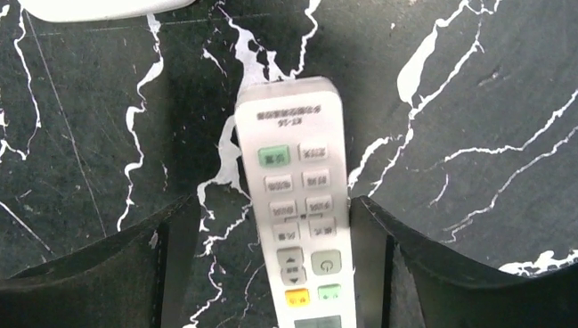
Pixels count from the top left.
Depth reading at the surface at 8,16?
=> 12.4 centimeters
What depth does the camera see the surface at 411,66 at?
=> 13.9 centimeters
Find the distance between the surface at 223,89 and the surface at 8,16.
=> 7.3 centimeters
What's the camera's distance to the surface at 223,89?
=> 14.0 centimeters
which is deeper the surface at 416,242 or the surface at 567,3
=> The surface at 567,3
